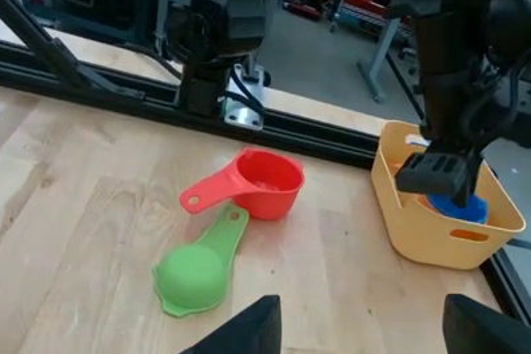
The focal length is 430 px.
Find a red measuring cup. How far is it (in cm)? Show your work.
Pixel: (244, 179)
Endpoints: (203, 179), (300, 187)
Apparent size = √((300 - 203)² + (187 - 179)²) = 97 px
Physical size ≈ 10.4 cm
Distance = focal length × physical size / apparent size = 430 × 10.4 / 97 = 46.1 cm
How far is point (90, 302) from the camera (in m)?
0.327
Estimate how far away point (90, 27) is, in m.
2.322
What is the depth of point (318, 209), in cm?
50.9
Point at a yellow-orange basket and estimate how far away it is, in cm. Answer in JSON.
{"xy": [434, 239], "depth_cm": 46.0}
